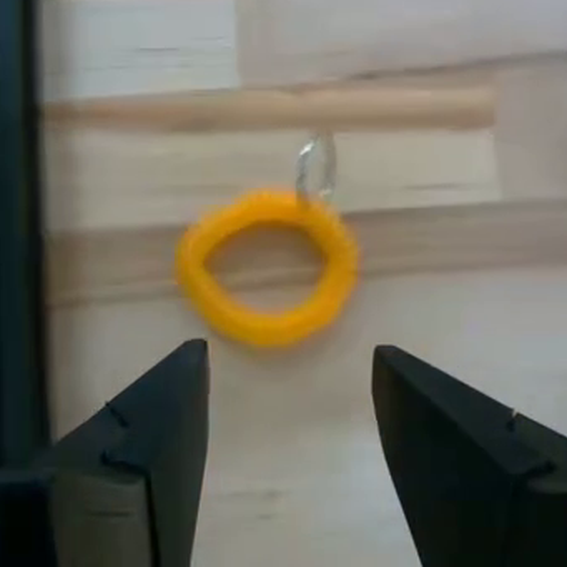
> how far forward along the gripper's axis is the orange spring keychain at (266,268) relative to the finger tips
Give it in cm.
7.7
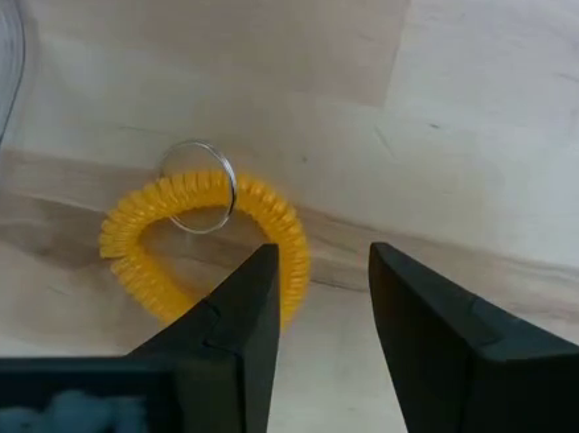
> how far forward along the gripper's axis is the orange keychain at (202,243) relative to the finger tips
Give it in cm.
1.1
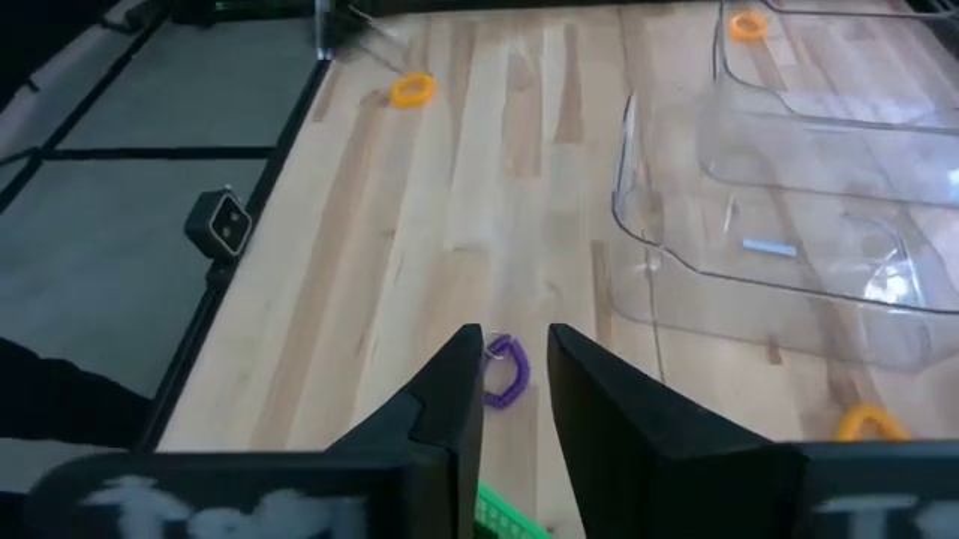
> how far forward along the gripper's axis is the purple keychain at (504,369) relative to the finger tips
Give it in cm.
21.6
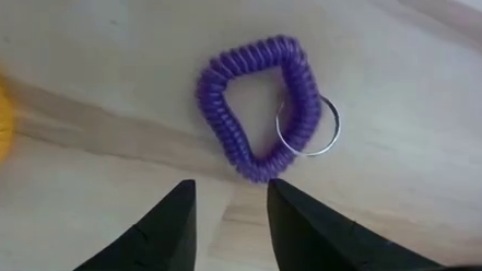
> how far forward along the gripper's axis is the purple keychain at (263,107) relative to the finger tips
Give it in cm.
3.6
